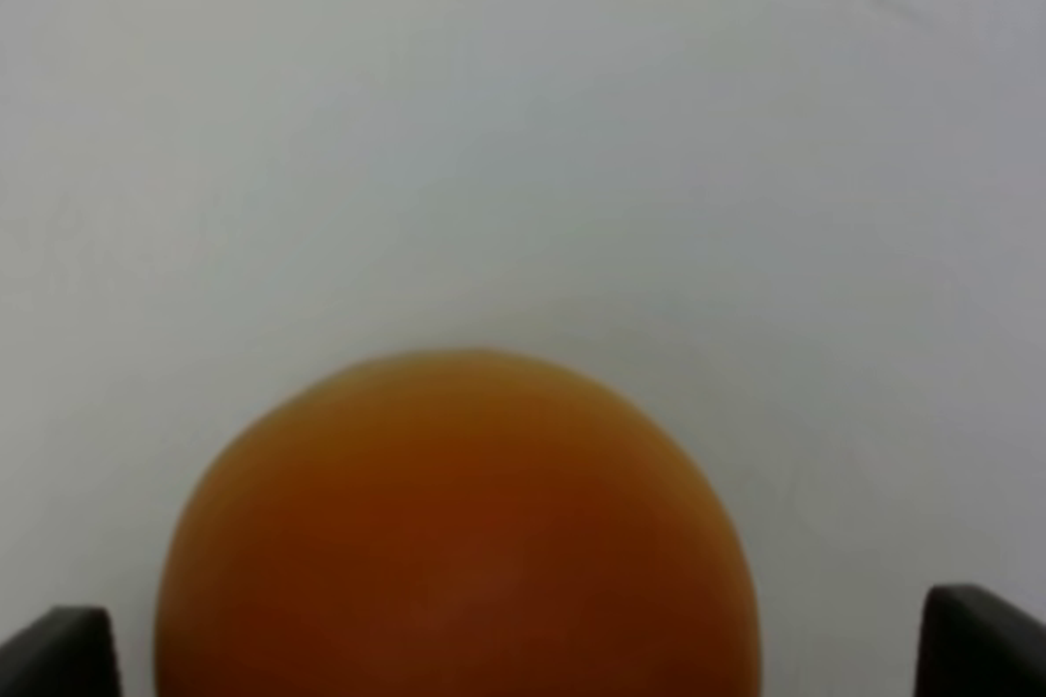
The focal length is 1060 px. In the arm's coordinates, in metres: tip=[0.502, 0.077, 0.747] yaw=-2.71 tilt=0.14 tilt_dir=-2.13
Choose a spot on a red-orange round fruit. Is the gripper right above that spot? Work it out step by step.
Red-orange round fruit: pixel (456, 569)
Where the gripper would land: (522, 656)
Offset right in the picture ≈ -0.008 m
Offset up in the picture ≈ 0.015 m
Picture right, in the arm's axes = (cos(yaw), sin(yaw)) = (cos(-2.71), sin(-2.71)) = (-0.908, -0.418)
Picture up, in the arm's axes = (-sin(yaw), cos(yaw)) = (0.418, -0.908)
Move = offset right × picture right + offset up × picture up = -0.008 × (-0.908, -0.418) + 0.015 × (0.418, -0.908) = (0.014, -0.010) m
New position = tip + move = (0.502, 0.077) + (0.014, -0.010) = (0.516, 0.067) m
Distance to move = √(0.014² + (-0.010)²) = 0.017 m
Lined up (within 0.02 m)? 0.017 < 0.02, so yes
